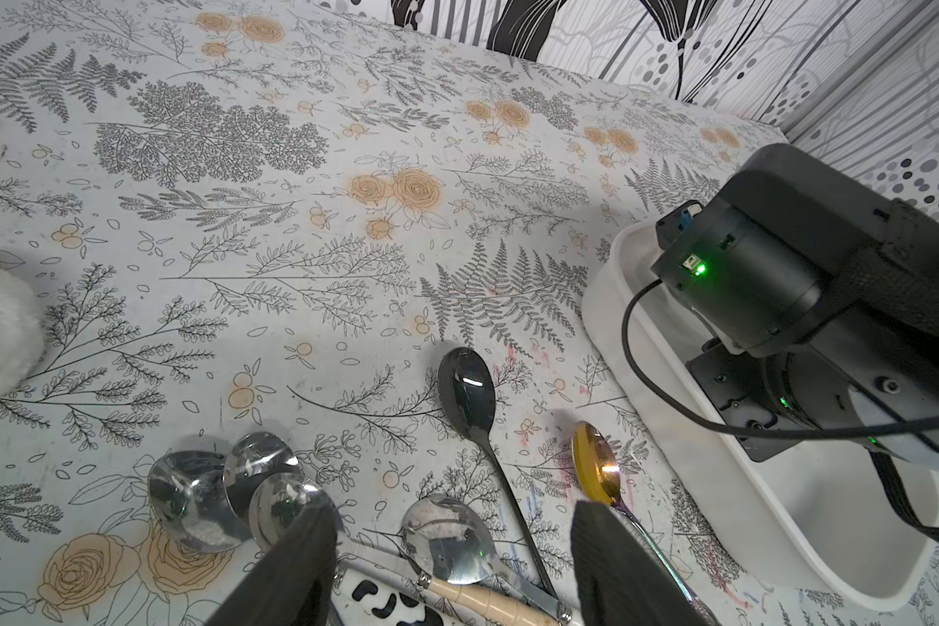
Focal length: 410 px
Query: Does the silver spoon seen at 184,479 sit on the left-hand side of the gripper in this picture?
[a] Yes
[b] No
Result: a
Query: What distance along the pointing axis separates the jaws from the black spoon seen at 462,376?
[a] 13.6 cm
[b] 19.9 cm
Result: a
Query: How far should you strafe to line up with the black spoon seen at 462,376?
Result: Right: 0.9 cm.
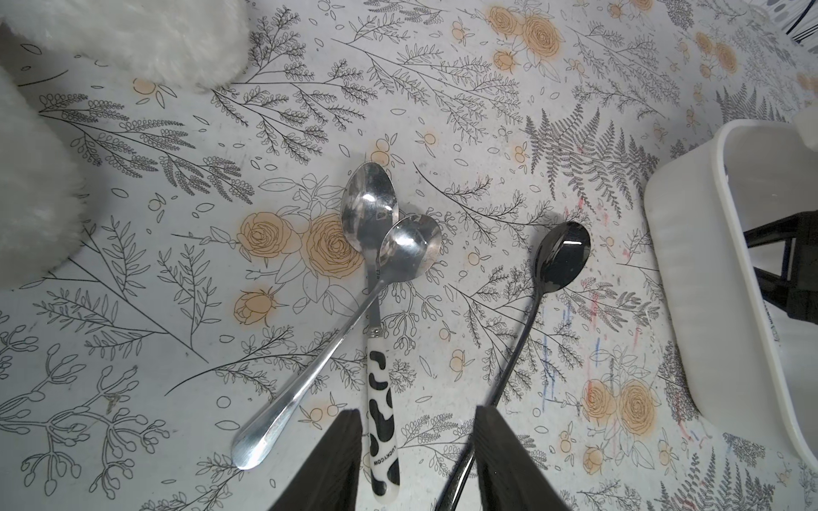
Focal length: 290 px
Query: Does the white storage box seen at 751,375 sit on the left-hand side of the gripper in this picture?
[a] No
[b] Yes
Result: a
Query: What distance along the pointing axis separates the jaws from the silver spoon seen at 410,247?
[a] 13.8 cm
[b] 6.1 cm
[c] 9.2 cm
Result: c
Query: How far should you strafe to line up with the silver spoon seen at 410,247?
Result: Left: 0.2 cm.
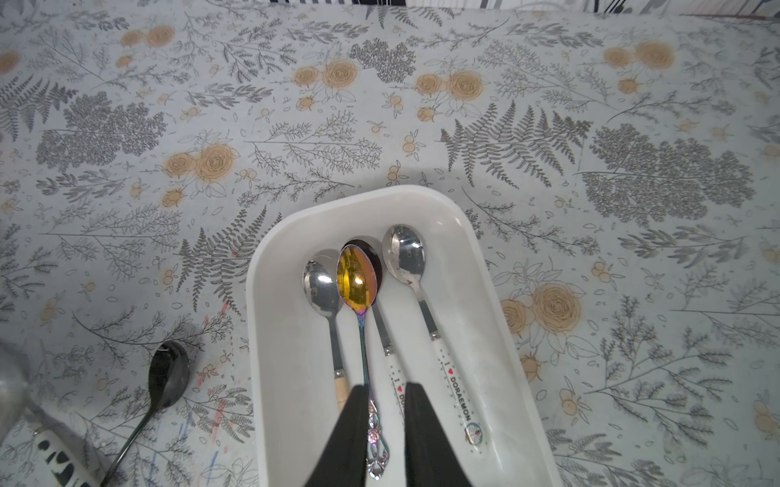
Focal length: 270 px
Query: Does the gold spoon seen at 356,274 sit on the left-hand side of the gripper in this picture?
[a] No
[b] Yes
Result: b
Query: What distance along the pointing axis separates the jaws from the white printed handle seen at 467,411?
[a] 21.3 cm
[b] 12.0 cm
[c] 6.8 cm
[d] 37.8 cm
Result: c
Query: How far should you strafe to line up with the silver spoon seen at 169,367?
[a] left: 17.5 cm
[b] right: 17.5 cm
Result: a
